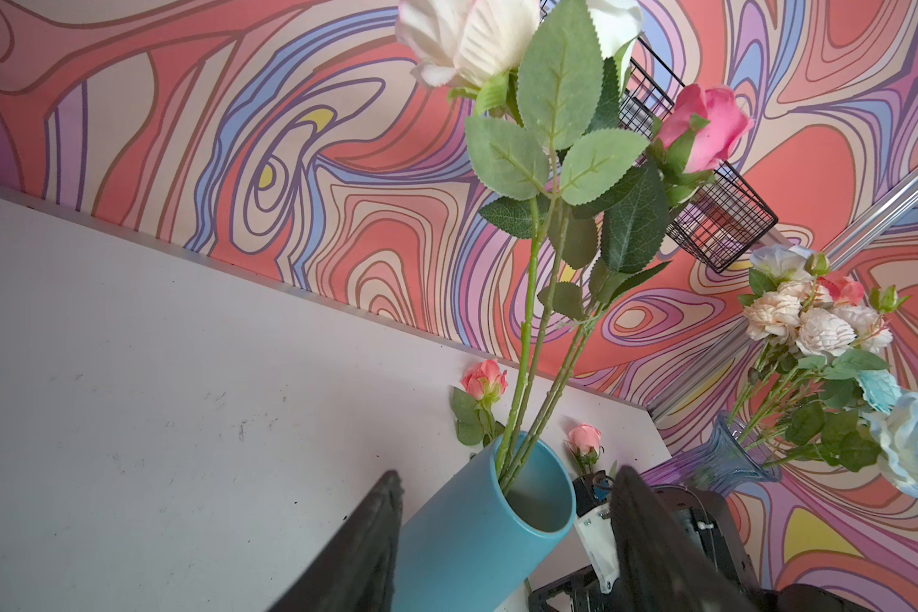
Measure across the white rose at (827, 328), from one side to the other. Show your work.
True span ~ 5.3 cm
Edges: (822, 355), (831, 313)
Span in pixels = sqrt((831 - 822)**2 + (355 - 313)**2) = 43 px
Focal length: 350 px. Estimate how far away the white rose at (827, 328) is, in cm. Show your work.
Distance = focal length * true span / span in pixels = 350 * 5.3 / 43 = 43.1 cm
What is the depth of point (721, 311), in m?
0.785
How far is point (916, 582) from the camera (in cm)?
50.9
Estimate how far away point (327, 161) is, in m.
0.476
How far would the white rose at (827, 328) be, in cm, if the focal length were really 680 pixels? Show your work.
Distance = focal length * true span / span in pixels = 680 * 5.3 / 43 = 83.8 cm
